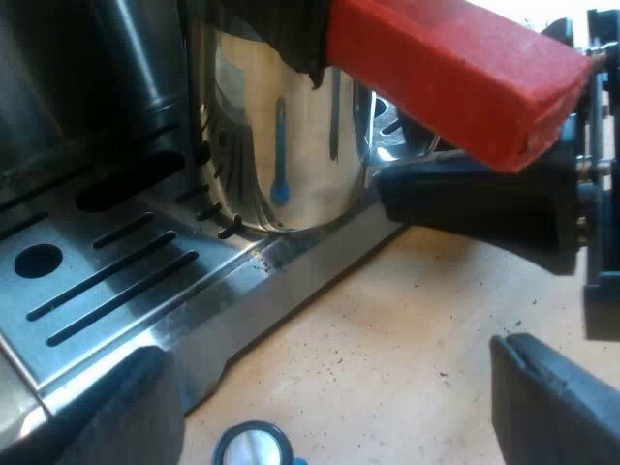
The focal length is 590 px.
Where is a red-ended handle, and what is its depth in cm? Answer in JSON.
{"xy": [455, 77], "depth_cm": 10.1}
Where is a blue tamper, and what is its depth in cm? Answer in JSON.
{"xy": [252, 448], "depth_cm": 18.2}
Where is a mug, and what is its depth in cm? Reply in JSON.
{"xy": [291, 145], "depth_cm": 22.0}
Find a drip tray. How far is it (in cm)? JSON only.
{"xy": [107, 281], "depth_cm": 23.6}
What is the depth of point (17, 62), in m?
0.25
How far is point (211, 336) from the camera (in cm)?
23.8
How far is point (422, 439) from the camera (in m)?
0.26
